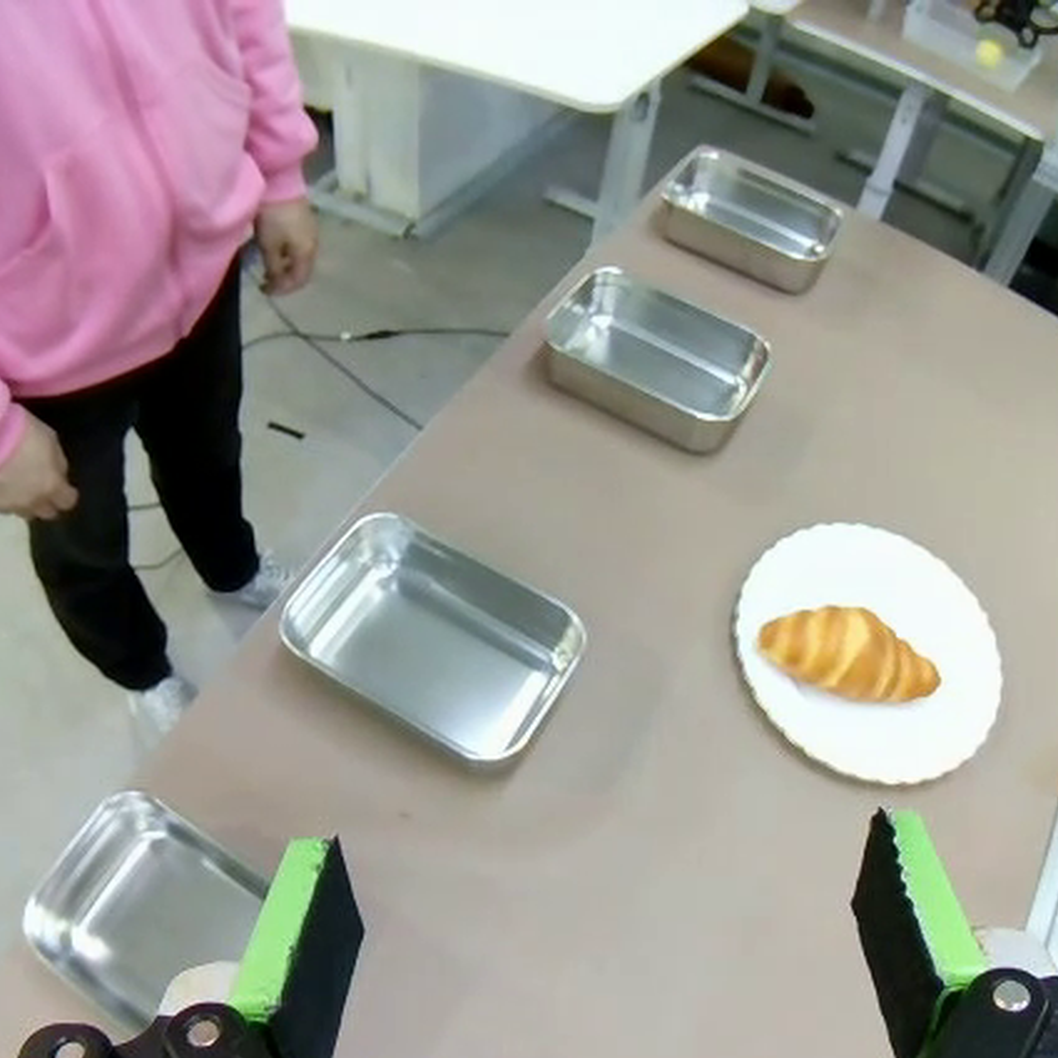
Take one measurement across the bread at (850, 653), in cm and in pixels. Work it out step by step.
True span ~ 6.6 cm
Edges: (850, 608), (850, 698)
Span in pixels = 698 - 608 = 90 px
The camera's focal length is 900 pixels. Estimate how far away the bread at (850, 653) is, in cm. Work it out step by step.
Depth = focal length * true span / span in pixels = 900 * 6.6 / 90 = 66.0 cm
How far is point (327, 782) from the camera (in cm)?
58.3
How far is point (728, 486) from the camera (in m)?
0.743
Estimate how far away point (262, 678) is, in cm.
61.4
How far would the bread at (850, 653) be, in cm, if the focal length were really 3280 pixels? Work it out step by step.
Depth = focal length * true span / span in pixels = 3280 * 6.6 / 90 = 240.5 cm
